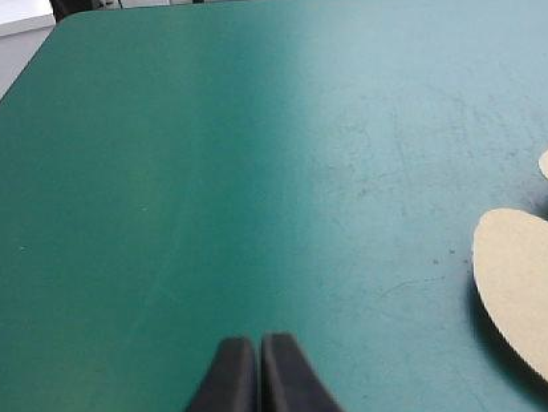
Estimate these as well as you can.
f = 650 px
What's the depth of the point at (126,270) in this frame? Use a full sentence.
The point at (126,270) lies at roughly 389 mm from the camera.
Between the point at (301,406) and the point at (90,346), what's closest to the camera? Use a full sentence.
Of the point at (301,406) and the point at (90,346), the camera is closer to the point at (301,406).
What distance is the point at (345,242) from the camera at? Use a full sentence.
The point at (345,242) lies at roughly 395 mm from the camera.
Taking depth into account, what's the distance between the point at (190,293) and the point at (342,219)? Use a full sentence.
Measured in 3D, the distance from the point at (190,293) to the point at (342,219) is 107 mm.
